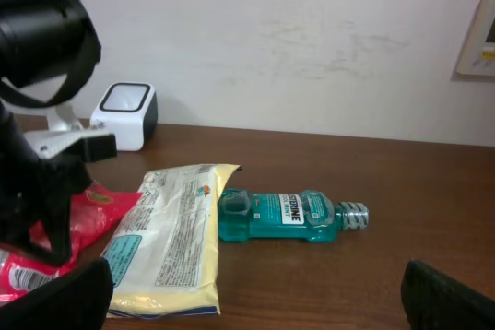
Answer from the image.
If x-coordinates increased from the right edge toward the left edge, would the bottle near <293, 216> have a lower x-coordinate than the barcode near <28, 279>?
yes
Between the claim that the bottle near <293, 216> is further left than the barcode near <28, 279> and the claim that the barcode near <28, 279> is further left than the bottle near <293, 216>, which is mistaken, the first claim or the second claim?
the first claim
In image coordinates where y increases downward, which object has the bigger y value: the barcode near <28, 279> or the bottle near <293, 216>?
the barcode
